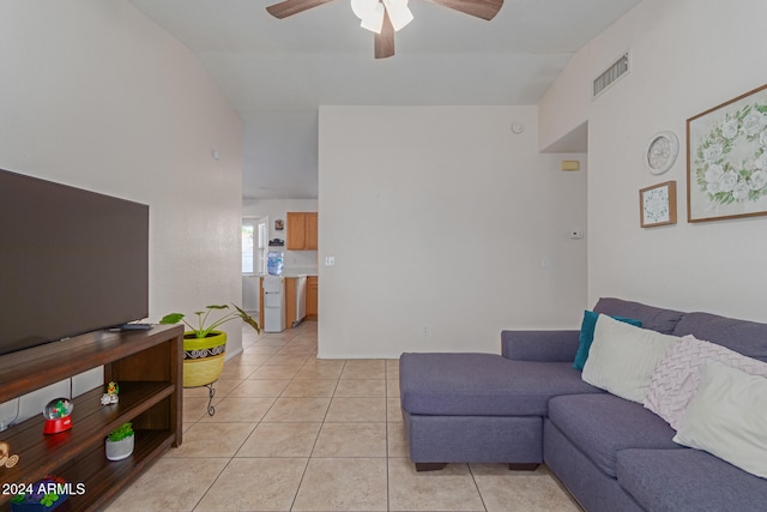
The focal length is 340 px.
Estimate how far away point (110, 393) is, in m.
1.698
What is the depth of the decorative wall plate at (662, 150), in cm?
214.6
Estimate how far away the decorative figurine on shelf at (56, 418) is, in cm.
142.4
